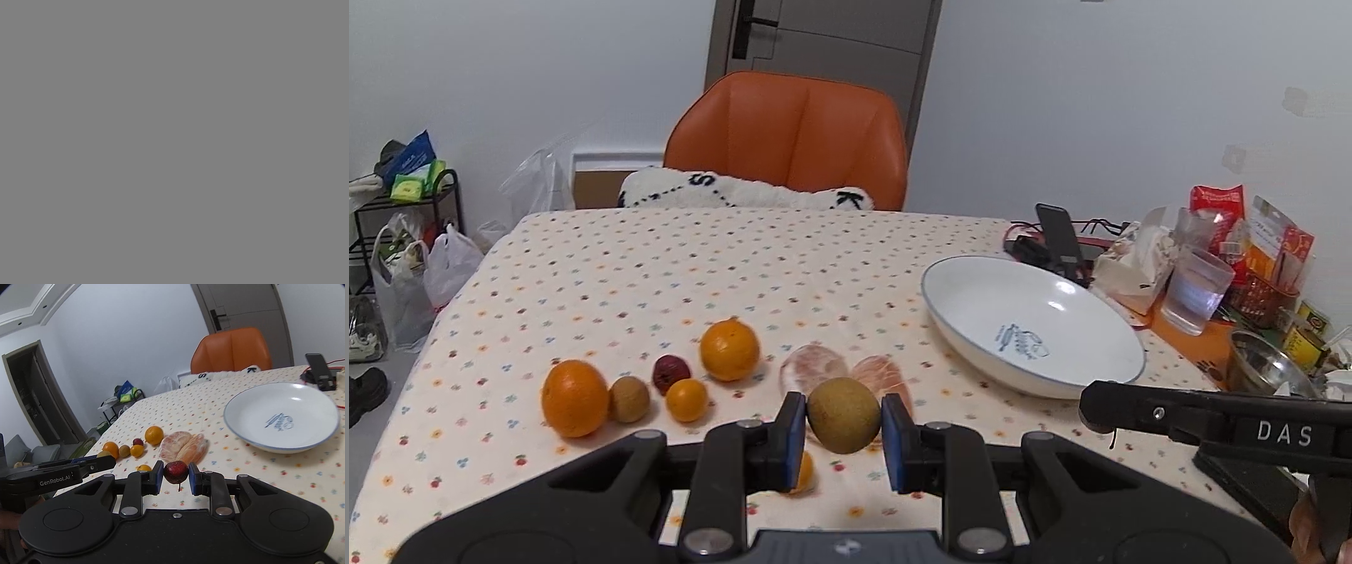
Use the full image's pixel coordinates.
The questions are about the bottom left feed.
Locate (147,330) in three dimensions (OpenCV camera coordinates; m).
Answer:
(-0.344, -1.091, 1.573)

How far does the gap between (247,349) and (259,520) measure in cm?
82.6

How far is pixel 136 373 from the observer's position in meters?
1.913

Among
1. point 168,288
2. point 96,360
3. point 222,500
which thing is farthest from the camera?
point 96,360

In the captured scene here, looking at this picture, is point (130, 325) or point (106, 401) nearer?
point (130, 325)

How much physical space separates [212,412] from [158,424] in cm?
13.9

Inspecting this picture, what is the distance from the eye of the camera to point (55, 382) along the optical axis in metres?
2.054

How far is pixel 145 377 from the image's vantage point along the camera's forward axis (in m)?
1.920

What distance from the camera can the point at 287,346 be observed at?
128.4 centimetres

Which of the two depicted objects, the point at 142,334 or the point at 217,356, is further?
the point at 142,334

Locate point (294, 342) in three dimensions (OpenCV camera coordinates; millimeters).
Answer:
(1197, -861, 1153)

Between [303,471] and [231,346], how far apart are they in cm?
79.5

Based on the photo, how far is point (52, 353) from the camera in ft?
6.370

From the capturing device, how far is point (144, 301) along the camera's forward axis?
1374mm

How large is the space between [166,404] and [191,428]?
19.7cm

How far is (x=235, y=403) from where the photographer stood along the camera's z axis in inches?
11.49

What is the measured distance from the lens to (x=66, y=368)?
2063 millimetres
